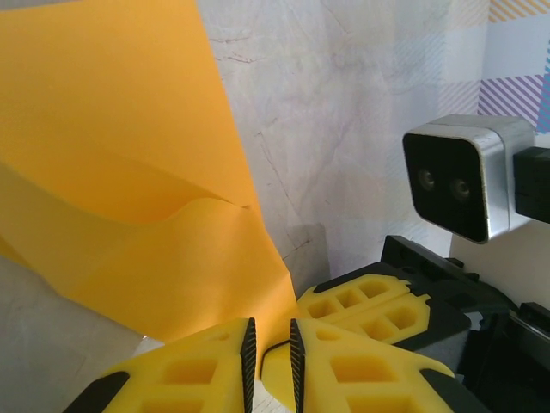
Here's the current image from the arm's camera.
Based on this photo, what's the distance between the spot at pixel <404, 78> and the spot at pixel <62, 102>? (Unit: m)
0.22 metres
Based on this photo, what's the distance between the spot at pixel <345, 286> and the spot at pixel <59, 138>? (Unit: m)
0.12 metres
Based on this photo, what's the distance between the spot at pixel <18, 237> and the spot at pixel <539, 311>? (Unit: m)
0.16 metres
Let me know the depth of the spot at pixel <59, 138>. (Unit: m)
0.07 metres
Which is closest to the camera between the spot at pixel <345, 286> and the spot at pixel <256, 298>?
the spot at pixel <256, 298>
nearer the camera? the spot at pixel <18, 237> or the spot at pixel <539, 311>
the spot at pixel <18, 237>
